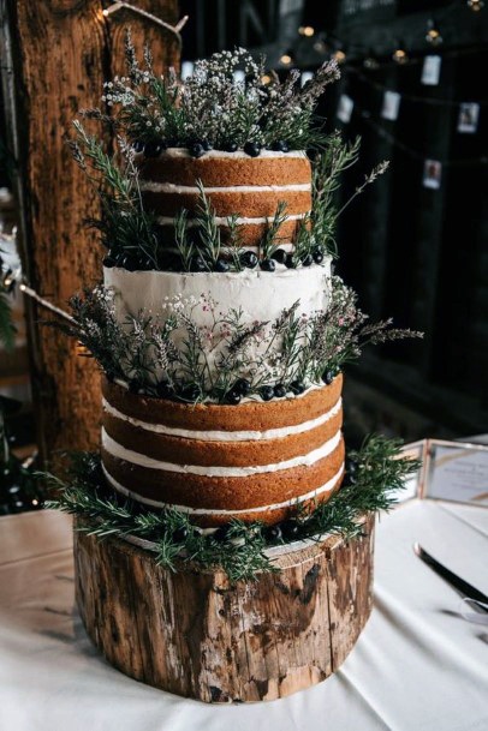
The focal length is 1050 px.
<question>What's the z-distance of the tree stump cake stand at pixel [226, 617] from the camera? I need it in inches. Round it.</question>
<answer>41 in</answer>
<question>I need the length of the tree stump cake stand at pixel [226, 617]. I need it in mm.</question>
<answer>290 mm</answer>
